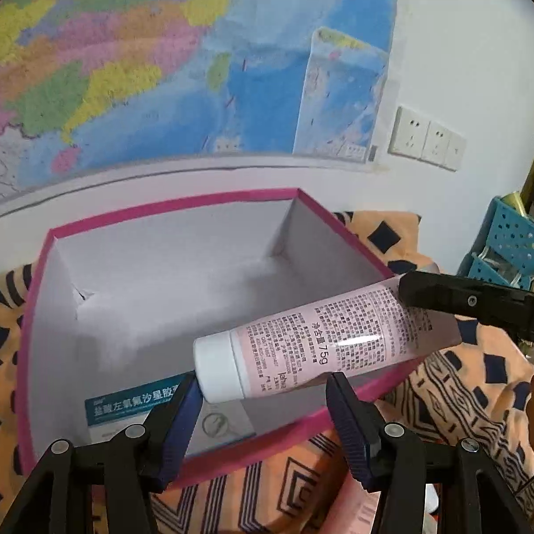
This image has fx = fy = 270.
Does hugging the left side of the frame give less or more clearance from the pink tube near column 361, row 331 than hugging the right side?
more
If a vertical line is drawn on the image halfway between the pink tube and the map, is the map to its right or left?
left
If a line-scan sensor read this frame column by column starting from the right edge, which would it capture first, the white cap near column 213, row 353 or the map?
the white cap
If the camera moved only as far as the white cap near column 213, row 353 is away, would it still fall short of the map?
yes
